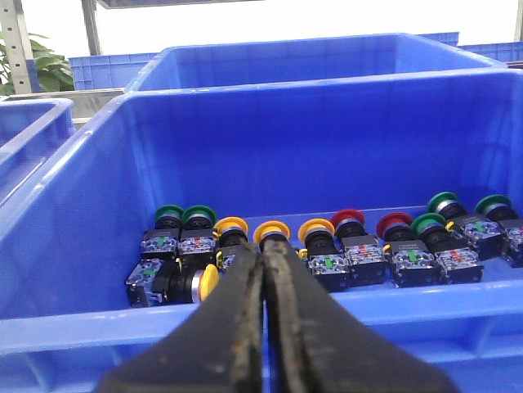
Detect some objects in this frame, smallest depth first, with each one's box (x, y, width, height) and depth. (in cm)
1. blue plastic bin: [0, 99, 76, 110], 32.9 cm
2. blue plastic bin: [0, 70, 523, 323], 44.3 cm
3. blue plastic bin: [125, 34, 381, 59], 68.4 cm
4. blue plastic bin: [418, 32, 41, 15], 122.3 cm
5. blue plastic bin: [69, 53, 87, 37], 142.8 cm

